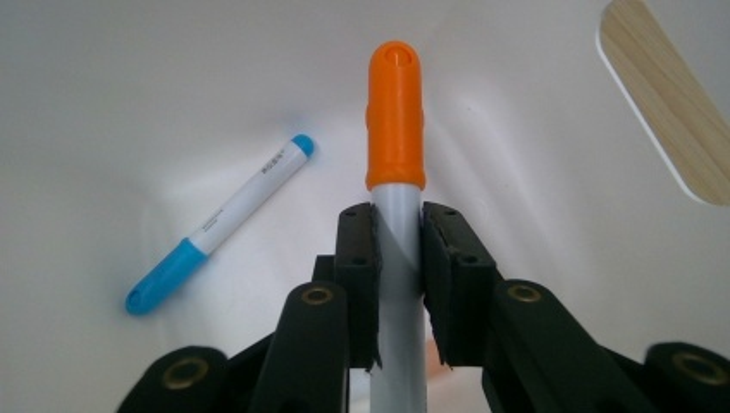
From the camera, how far is the spot at 529,341 (millimetres)?
Answer:
The depth is 59 mm.
Which is further off, the blue marker at 219,222 or the spot at 612,133?
Answer:
Probably the blue marker at 219,222.
At what distance from the camera does the orange marker at 396,121 appear (millimetres)?
Answer:
Roughly 107 mm.
Compute the depth of the spot at 386,174 in camera coordinates. [millimetres]
Answer:
Its depth is about 104 mm.
am i right that the spot at 129,288 is further from camera than the spot at 402,21
(Y/N)
Answer:
Y
Let me know the depth of the spot at 290,236. [millimetres]
Answer:
Maybe 220 mm.
